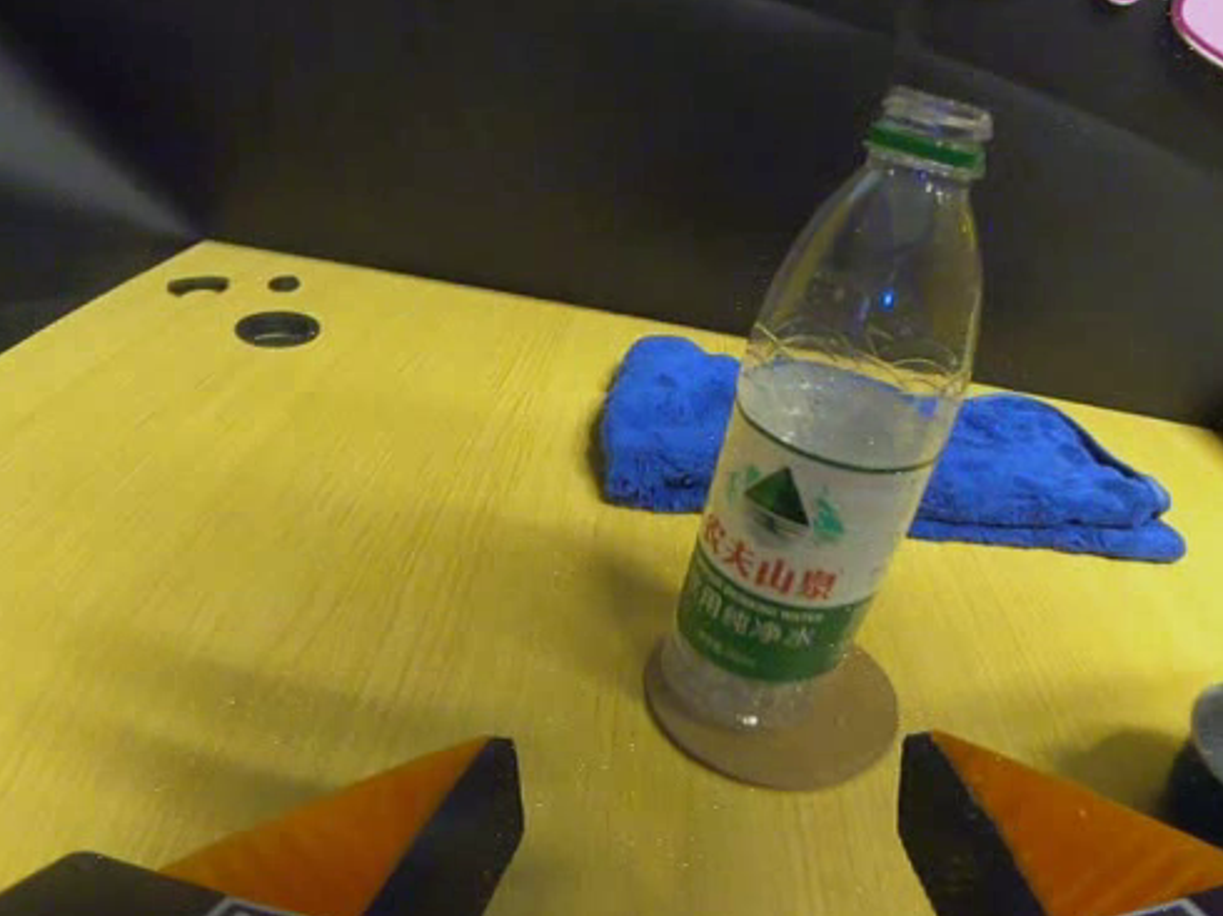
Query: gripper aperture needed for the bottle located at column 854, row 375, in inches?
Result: 2.4in
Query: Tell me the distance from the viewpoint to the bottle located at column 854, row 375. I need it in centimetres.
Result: 19.9cm
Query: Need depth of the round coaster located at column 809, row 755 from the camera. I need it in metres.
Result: 0.266m
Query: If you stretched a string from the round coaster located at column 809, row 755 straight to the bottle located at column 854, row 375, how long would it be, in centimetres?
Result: 17.5cm
